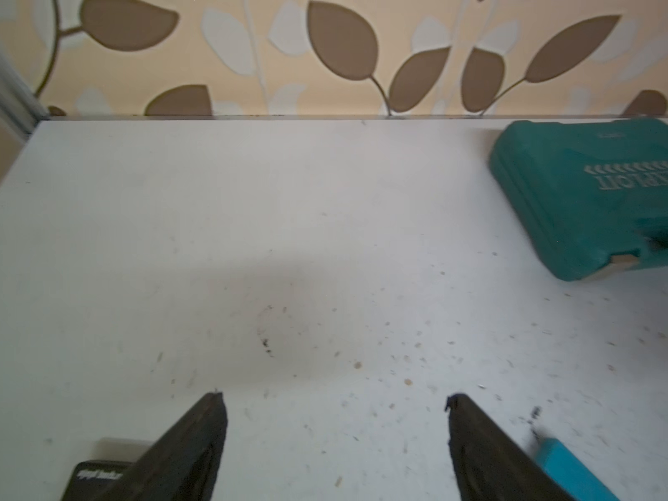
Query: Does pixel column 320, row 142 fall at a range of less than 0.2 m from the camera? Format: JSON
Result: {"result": false}
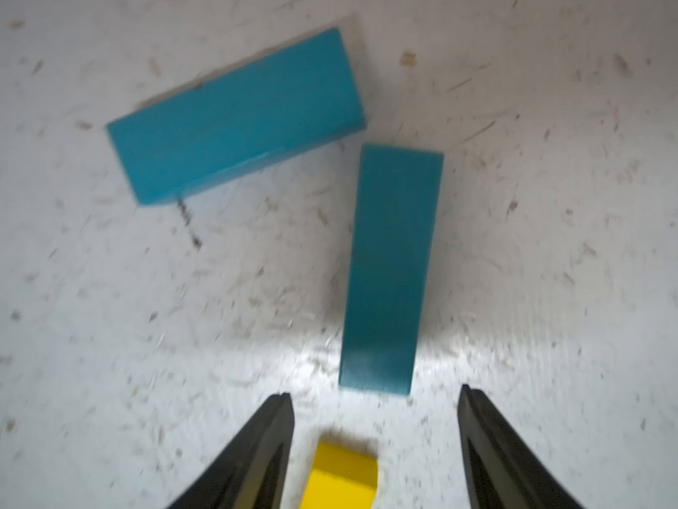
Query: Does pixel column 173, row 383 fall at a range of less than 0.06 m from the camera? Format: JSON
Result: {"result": false}
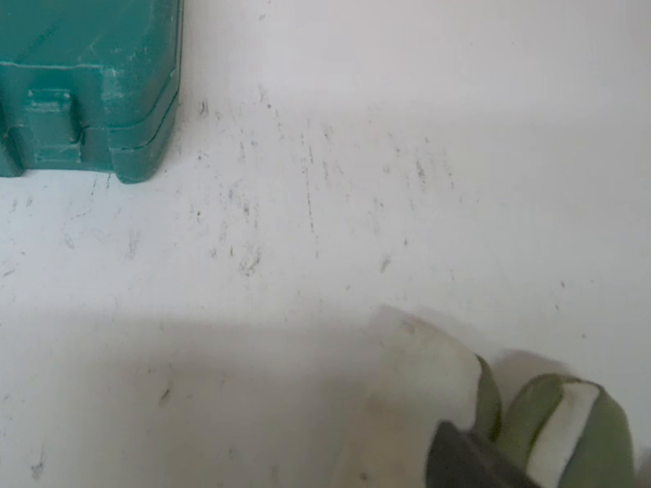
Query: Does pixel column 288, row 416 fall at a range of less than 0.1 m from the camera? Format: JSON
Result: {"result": false}
